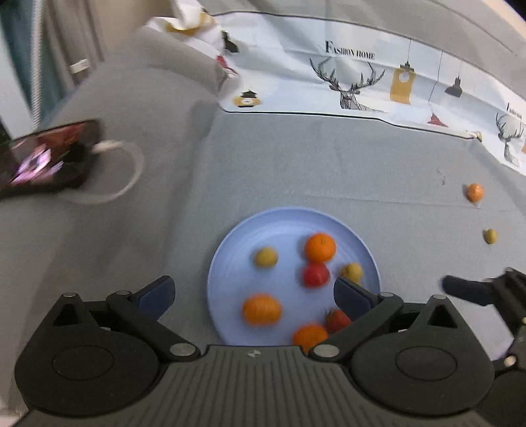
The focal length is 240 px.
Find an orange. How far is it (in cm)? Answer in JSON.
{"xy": [320, 248], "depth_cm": 27.2}
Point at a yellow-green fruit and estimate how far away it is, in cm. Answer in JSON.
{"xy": [265, 258], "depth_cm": 27.3}
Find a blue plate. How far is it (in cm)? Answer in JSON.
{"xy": [283, 229], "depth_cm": 30.3}
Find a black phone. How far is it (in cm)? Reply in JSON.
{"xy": [55, 159], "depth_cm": 15.0}
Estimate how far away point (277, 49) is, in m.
0.446
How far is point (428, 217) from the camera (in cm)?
33.5
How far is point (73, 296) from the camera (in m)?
0.078
